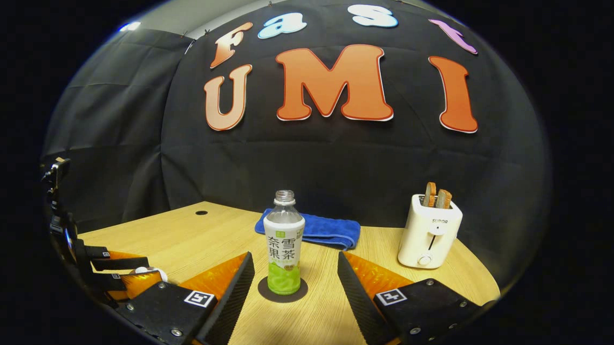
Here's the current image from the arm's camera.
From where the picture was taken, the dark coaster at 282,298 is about 9 in away.
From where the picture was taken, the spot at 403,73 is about 17 in away.
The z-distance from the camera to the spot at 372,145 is 21 in.
